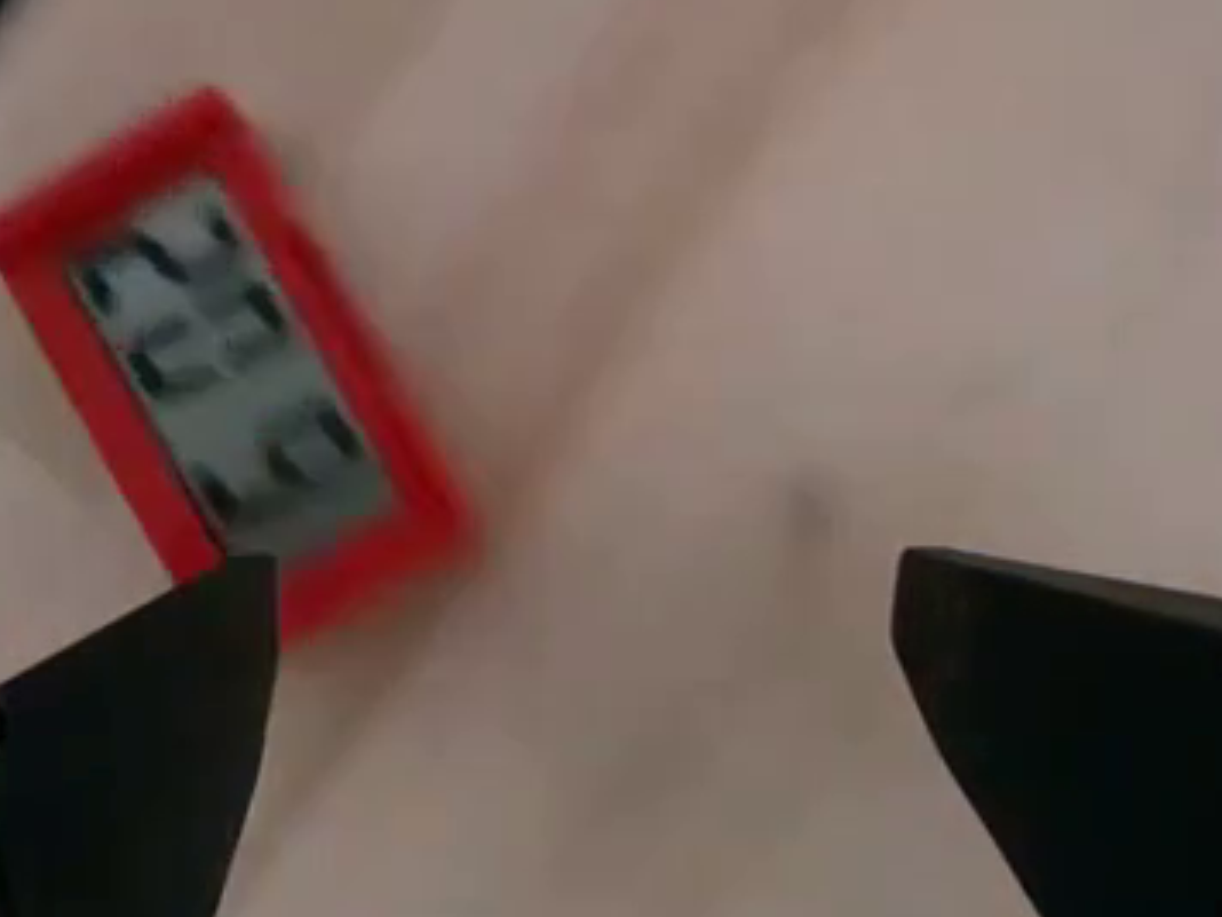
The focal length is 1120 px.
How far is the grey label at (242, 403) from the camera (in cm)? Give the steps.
Actual span ≈ 4.6 cm
Edge pixels: (134, 212), (324, 546)
Span in pixels = sqrt((324 - 134)^2 + (546 - 212)^2) = 384 px
Distance from the camera = focal length * actual span / span in pixels = 1120 * 4.6 / 384 = 13.4 cm
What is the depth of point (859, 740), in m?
0.140
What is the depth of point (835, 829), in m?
0.140
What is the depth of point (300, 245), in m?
0.135
